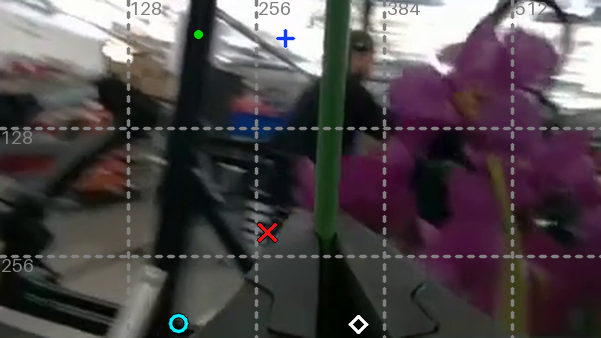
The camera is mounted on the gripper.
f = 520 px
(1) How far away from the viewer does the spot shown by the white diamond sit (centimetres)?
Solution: 7.6 centimetres
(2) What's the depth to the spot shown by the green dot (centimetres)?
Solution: 62.2 centimetres
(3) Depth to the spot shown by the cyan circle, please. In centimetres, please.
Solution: 67.1 centimetres
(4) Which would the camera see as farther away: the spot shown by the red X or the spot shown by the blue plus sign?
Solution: the spot shown by the blue plus sign
